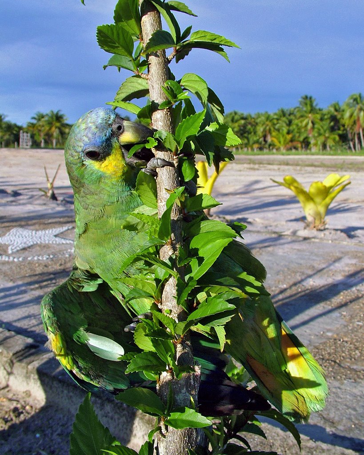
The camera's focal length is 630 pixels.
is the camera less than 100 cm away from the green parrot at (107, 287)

Yes

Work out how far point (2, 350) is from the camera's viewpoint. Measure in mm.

762 mm

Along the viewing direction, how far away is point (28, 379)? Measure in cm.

73.3 cm

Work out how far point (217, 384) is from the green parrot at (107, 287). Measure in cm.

12.6 cm

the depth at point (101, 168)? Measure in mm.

472 mm

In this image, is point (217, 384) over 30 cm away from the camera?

Yes

